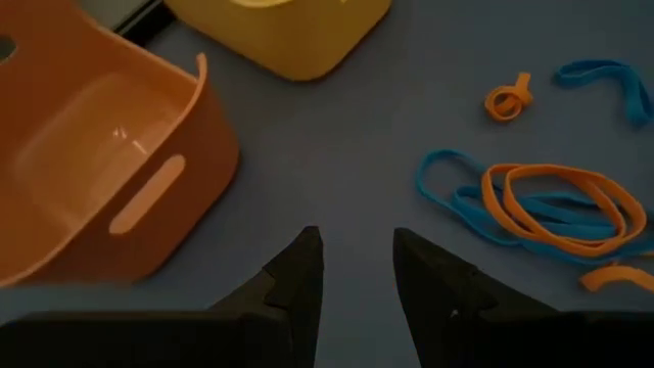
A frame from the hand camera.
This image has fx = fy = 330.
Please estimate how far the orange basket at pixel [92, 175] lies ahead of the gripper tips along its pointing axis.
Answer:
About 0.14 m along the axis.
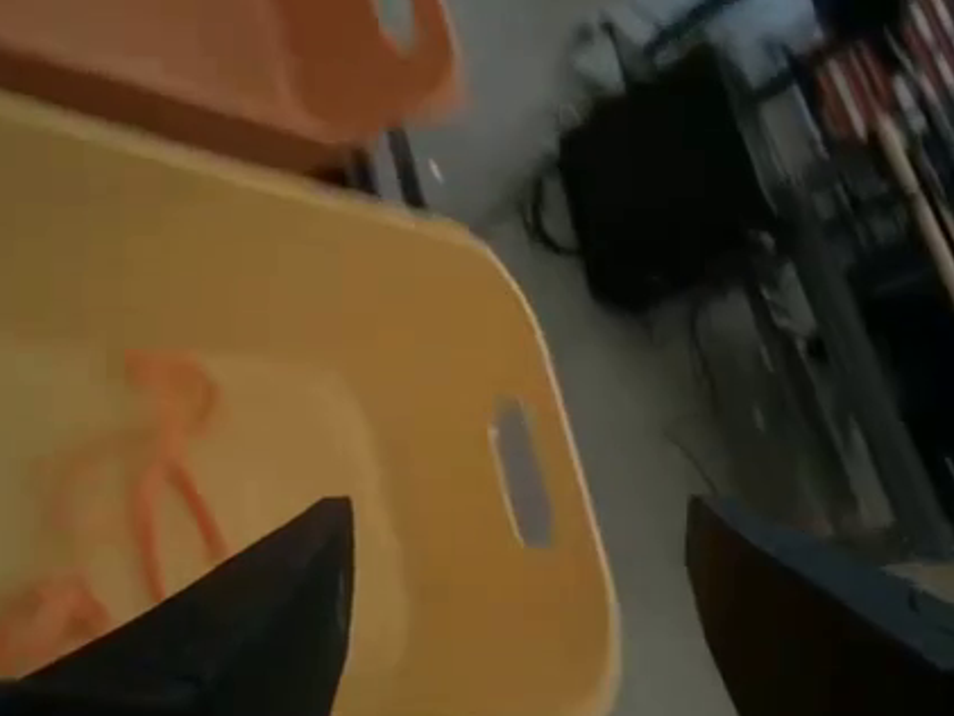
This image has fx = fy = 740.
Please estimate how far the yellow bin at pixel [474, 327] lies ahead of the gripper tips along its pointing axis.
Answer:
About 0.14 m along the axis.
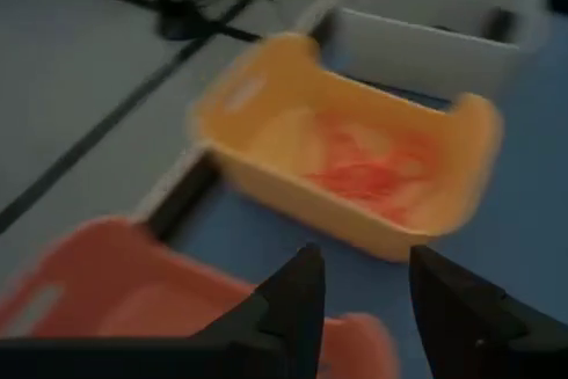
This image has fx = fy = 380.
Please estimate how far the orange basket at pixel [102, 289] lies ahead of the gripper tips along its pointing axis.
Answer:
About 0.12 m along the axis.
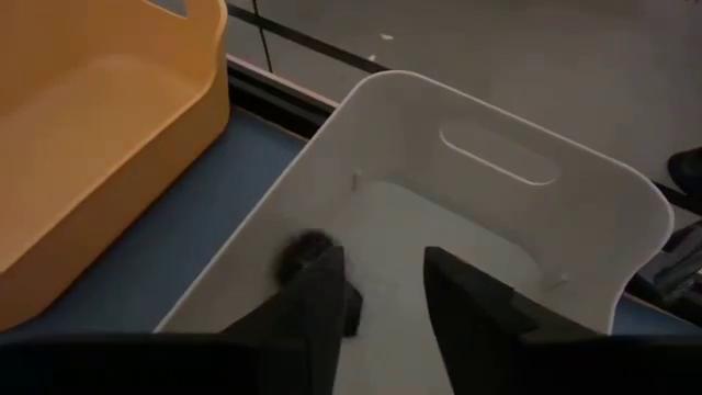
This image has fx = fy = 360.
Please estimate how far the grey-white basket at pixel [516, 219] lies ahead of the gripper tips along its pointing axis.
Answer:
About 0.09 m along the axis.
